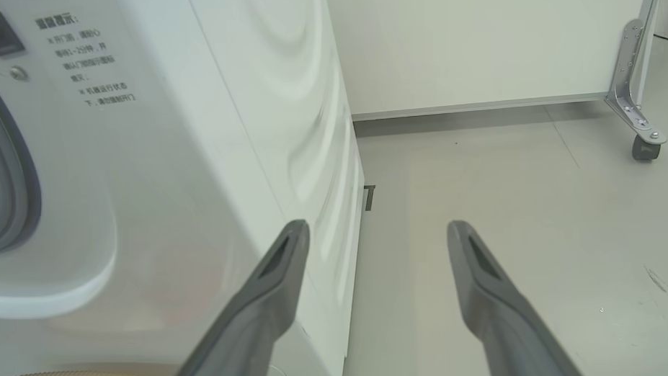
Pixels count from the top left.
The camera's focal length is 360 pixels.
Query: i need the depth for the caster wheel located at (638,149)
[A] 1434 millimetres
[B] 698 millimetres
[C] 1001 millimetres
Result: B
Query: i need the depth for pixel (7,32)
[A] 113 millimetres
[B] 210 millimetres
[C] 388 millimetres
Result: B
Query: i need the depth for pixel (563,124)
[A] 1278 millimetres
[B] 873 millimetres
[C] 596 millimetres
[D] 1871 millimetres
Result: B
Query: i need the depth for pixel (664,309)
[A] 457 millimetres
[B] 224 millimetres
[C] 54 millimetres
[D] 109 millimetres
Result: A
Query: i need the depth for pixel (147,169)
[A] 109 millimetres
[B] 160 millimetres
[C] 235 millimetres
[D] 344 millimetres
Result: C
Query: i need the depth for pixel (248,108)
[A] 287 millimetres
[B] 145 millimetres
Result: A
